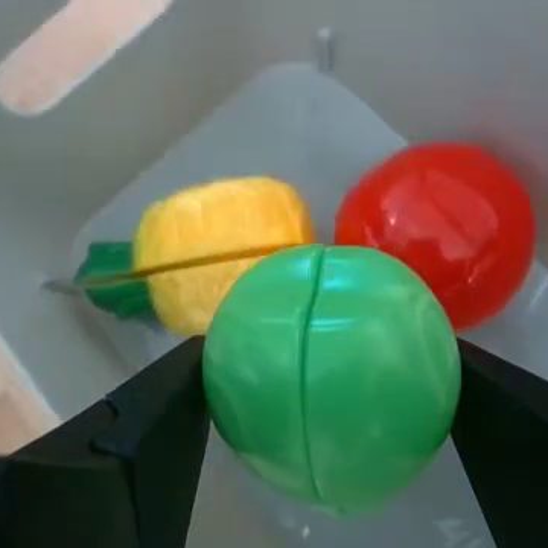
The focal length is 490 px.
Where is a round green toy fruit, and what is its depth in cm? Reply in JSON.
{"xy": [335, 375], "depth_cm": 7.2}
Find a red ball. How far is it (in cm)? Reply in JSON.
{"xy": [436, 207], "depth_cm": 11.9}
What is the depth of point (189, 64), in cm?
15.3
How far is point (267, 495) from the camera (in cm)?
15.0
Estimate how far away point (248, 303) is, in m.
0.08
